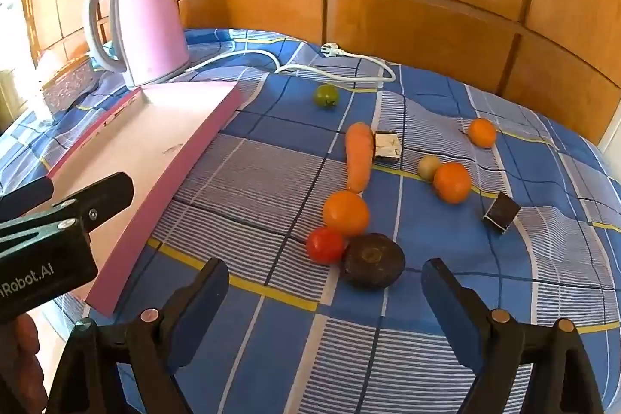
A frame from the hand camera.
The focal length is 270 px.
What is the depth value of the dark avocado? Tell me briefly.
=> Somewhere near 0.165 metres.
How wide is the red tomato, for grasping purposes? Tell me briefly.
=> Maybe 0.025 metres.
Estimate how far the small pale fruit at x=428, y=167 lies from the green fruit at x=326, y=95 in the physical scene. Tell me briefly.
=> Just about 0.160 metres.
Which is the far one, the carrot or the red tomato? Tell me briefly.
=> The carrot, by depth.
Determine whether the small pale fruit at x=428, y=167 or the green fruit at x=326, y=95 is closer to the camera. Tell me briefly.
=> The small pale fruit is nearer.
